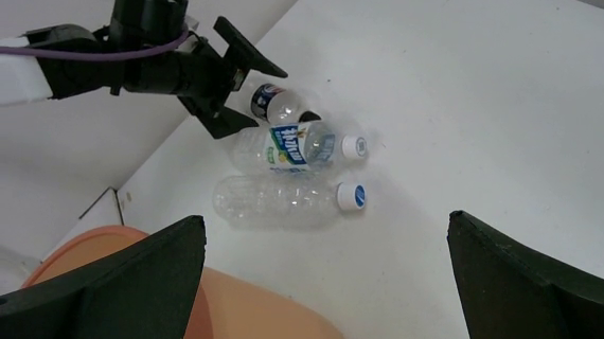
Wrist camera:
Wider than 0.02 m? I mean the white bottle cap at [350, 192].
[A] Yes [B] No
A
How far back from the lens is the white bottle cap at [350, 192]?
[A] 0.903 m [B] 0.467 m
B
